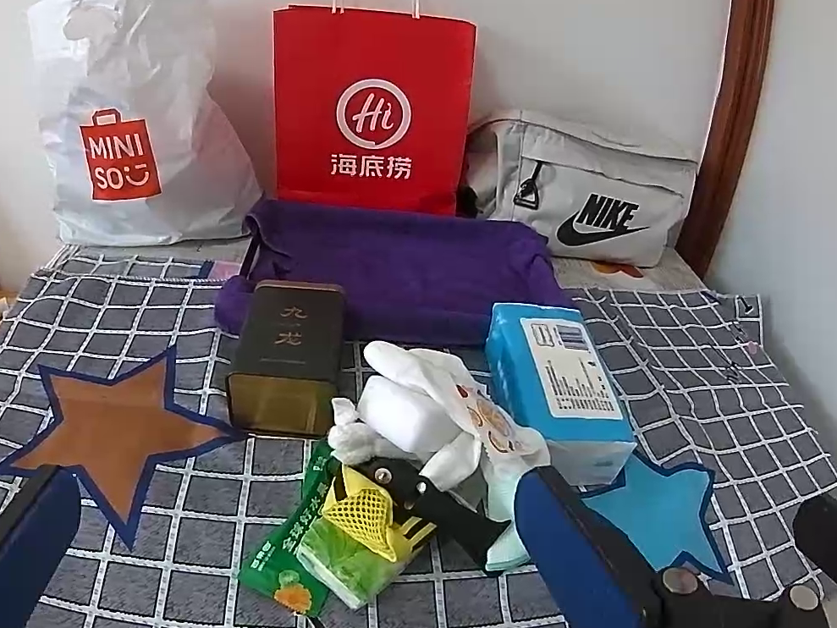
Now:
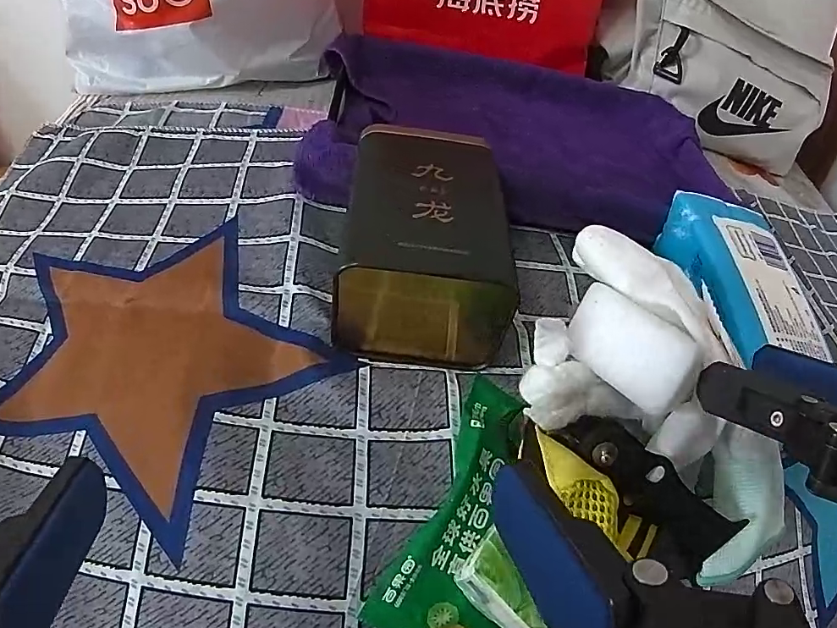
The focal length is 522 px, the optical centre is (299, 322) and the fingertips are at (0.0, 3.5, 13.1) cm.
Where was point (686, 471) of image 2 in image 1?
[459, 491]
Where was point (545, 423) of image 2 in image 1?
[345, 460]
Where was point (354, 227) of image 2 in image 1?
[239, 349]
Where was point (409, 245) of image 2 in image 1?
[267, 360]
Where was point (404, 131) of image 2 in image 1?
[282, 284]
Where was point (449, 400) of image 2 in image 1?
[304, 457]
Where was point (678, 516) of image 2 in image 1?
[448, 517]
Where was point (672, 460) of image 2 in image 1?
[432, 480]
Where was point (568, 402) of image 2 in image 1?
[356, 447]
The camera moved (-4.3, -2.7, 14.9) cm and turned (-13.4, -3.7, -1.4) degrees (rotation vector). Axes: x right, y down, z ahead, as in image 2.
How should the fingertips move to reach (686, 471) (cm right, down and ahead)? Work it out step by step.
Match in image 1: (459, 491)
Lens distortion: too large to triangulate
Depth ≈ 16.8 cm
Right of the camera ≈ 16.3 cm
Down from the camera ≈ 6.3 cm
Offset = (right, down, depth) − fingertips = (16.3, 6.3, 16.8) − (0.0, 3.5, 13.1) = (16.3, 2.8, 3.7) cm
Would the fingertips close on that exact spot? no
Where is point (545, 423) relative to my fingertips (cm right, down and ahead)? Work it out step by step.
Match in image 1: (345, 460)
Lens distortion: too large to triangulate
Depth ≈ 17.5 cm
Right of the camera ≈ 9.1 cm
Down from the camera ≈ 3.8 cm
Offset = (right, down, depth) − fingertips = (9.1, 3.8, 17.5) − (0.0, 3.5, 13.1) = (9.1, 0.3, 4.4) cm
Would the fingertips close on that exact spot? no
